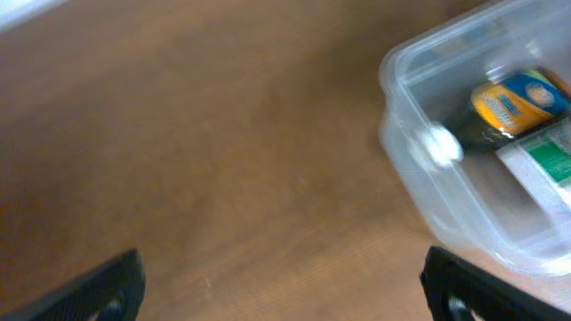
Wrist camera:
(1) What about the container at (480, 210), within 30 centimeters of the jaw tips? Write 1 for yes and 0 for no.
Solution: 1
